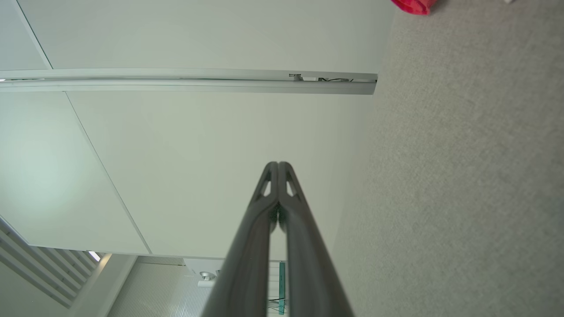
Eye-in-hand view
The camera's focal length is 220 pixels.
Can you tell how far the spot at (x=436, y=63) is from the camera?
0.200 meters
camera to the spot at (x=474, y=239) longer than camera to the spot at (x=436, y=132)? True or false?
False
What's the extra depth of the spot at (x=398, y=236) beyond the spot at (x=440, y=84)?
0.060 meters
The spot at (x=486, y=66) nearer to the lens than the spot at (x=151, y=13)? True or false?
True
